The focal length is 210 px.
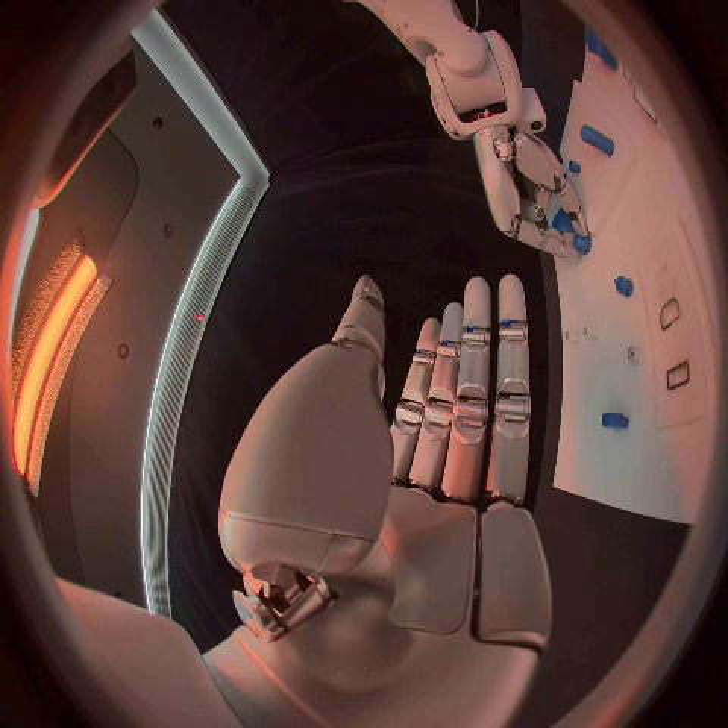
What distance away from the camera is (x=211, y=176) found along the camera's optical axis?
1.00 m

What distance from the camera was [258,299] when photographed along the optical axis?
0.94 m

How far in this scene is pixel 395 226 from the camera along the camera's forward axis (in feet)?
2.60

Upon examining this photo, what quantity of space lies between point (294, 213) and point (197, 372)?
3.086 feet

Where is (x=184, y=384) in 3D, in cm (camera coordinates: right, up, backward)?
(-107.9, -8.9, -94.1)

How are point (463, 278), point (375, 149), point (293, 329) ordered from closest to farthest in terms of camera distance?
point (463, 278) → point (293, 329) → point (375, 149)

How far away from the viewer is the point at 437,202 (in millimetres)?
765

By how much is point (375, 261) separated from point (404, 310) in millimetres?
220

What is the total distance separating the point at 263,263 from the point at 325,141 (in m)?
0.89

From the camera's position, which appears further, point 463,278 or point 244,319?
point 244,319

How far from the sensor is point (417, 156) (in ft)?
2.94

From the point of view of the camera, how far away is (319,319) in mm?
781

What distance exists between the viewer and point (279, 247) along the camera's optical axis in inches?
39.79

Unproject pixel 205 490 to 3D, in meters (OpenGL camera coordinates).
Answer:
(-0.765, -0.473, -0.736)

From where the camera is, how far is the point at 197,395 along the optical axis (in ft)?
3.00

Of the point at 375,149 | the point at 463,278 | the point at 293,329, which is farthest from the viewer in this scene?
the point at 375,149

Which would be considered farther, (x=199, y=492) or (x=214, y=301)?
(x=214, y=301)

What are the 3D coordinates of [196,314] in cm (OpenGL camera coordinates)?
(-104.7, 25.0, -100.5)

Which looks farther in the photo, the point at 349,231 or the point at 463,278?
the point at 349,231

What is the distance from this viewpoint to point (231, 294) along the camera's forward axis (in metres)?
1.05

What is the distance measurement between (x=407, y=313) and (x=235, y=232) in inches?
52.48

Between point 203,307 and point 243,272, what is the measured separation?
31.8 centimetres

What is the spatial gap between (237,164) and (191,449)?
164.3 centimetres
